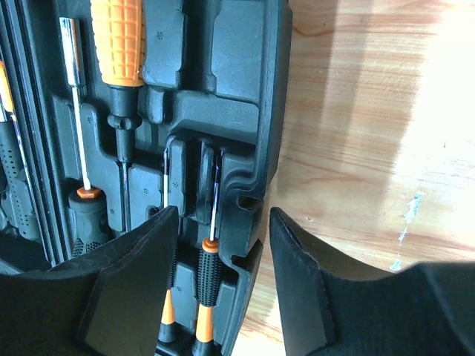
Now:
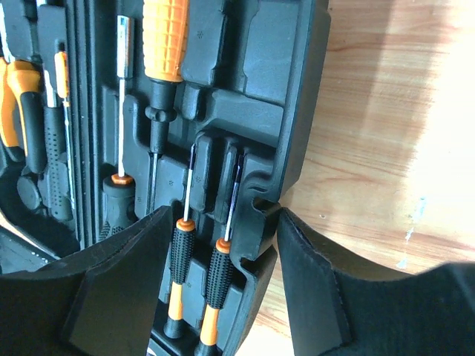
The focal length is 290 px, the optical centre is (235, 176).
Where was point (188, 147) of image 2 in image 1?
[160, 153]
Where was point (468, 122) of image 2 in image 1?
[465, 113]
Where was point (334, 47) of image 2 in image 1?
[313, 32]
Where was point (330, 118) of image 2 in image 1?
[313, 112]
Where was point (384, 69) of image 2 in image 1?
[370, 55]
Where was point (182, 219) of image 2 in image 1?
hidden
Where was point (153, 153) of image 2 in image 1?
[121, 162]
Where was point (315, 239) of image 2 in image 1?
on the gripper
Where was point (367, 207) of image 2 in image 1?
[356, 208]
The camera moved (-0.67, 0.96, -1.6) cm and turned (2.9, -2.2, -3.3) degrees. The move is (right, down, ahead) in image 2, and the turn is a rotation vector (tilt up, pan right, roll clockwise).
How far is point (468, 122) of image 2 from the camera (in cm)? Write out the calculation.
In image 1: (465, 113)
Lens distortion: small
Corrected for the turn = (465, 113) rotated by (-2.9, 2.2, 3.3) degrees = (485, 140)
Parallax in y = 140 - 122 = 18 px
Pixels from centre = 140 - 176 = -36 px
Depth = (focal length * move down - pixels from centre * move ahead) / parallax = (290 * 0.96 - (-36) * (-1.6)) / 18 = (278.4 - 57.6) / 18 = 220.8 / 18 = 12.3 cm
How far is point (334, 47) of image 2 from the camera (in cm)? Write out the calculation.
In image 1: (313, 32)
Lens distortion: small
Corrected for the turn = (313, 32) rotated by (-2.9, 2.2, 3.3) degrees = (331, 53)
Parallax in y = 53 - 47 = 6 px, too small to triangulate
Depth by eye ~ 14.0 cm
